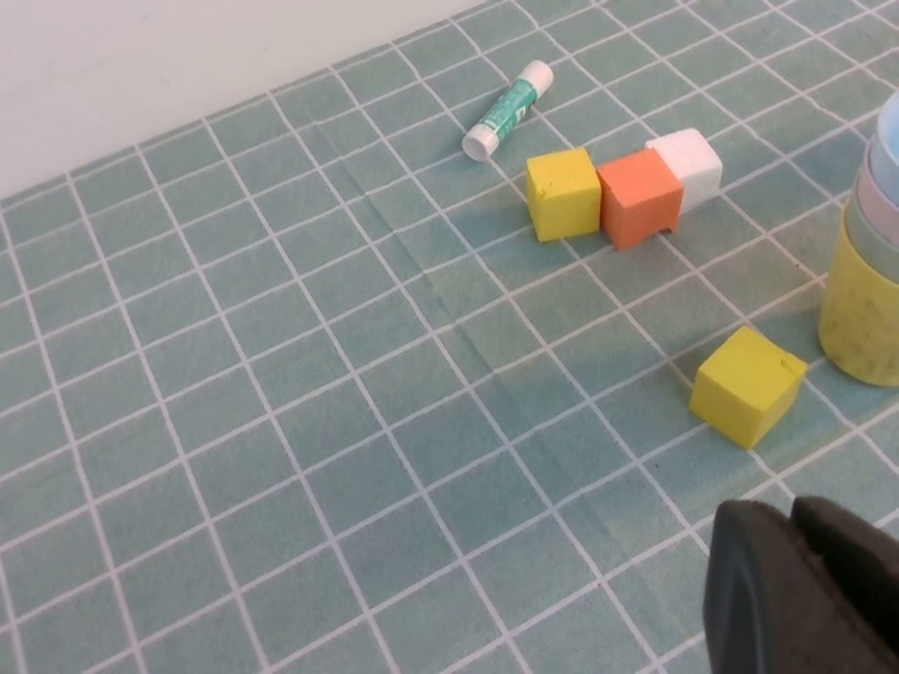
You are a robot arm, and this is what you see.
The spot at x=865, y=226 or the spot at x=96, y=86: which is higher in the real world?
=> spot at x=865, y=226
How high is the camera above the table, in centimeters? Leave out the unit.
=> 37
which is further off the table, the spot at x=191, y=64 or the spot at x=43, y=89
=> spot at x=43, y=89
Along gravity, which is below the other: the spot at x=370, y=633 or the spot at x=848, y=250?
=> spot at x=370, y=633
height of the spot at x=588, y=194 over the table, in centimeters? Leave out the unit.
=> 3
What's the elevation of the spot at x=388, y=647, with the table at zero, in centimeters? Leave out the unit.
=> 0
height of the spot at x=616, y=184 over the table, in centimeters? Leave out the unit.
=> 4
